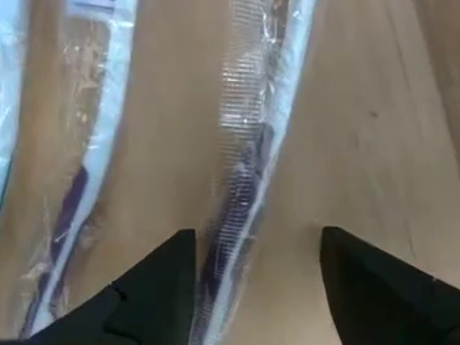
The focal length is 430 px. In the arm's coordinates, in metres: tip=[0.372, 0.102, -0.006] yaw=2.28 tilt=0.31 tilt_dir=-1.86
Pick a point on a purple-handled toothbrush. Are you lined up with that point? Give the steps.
Purple-handled toothbrush: at (241, 195)
Spot straight below the gripper: (270, 241)
Error right in the picture ≈ -0.008 m
Error up in the picture ≈ 0.014 m
Picture right, in the arm's axes = (cos(yaw), sin(yaw)) = (cos(2.28), sin(2.28)) = (-0.651, 0.759)
Picture up, in the arm's axes = (-sin(yaw), cos(yaw)) = (-0.759, -0.651)
Move = error right × picture right + error up × picture up = -0.008 × (-0.651, 0.759) + 0.014 × (-0.759, -0.651) = (-0.005, -0.015) m
Target = tip + move = (0.372, 0.102) + (-0.005, -0.015) = (0.367, 0.087) m
Length of the move = √((-0.005)² + (-0.015)²) = 0.016 m
Lined up (within 0.02 m)? 0.016 < 0.02, so yes
